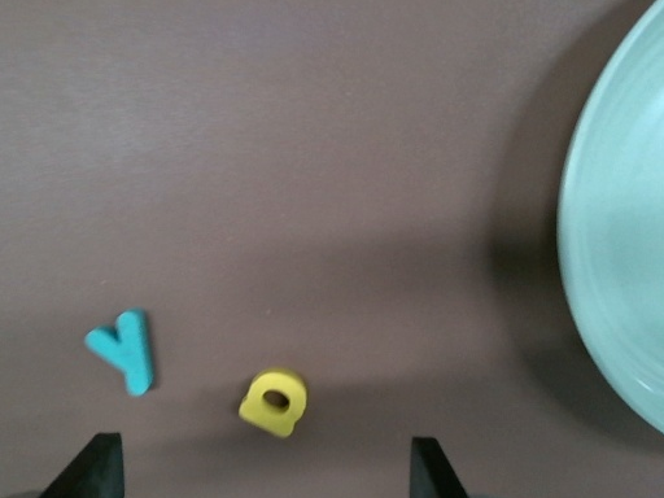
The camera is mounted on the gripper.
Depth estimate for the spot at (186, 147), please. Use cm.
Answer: About 19.6 centimeters
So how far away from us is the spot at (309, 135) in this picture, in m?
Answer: About 0.198 meters
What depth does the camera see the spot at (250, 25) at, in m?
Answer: About 0.192 meters
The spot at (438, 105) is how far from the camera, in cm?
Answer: About 19.9 centimeters
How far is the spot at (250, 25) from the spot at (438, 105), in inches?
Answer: About 3.1 inches
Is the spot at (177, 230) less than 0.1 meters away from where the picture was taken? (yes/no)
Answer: No
